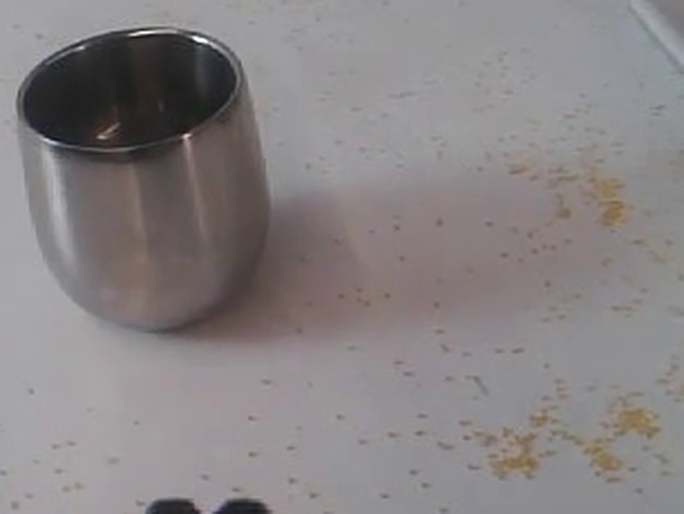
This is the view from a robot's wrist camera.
(1) What distance separates the small steel cup located at 144,170 from the camera, in centimeters? Just the number.
Solution: 29.9
(2) Say the depth of the spot at pixel 575,492. Give it in centimeters. Just the number.
Solution: 29.8
(3) Find which of the spot at pixel 475,260 and the spot at pixel 21,421 lies farther from the camera.
Solution: spot at pixel 475,260
(4) Estimate the camera's range to the spot at pixel 327,425. Give it in centimeters. Just the number.
Solution: 31.6
(5) Estimate the camera's range to the spot at pixel 110,12. Give it in centimeters. Just the number.
Solution: 51.4
(6) i need the depth for the spot at pixel 644,372
Give it in centimeters. Just the number.
Solution: 33.1
(7) What's the distance between the small steel cup located at 144,170 and the spot at pixel 287,244, in centimeters? Just the number.
Solution: 8.9
(8) does the spot at pixel 287,244 exceed 80 cm in distance from the camera
Solution: no
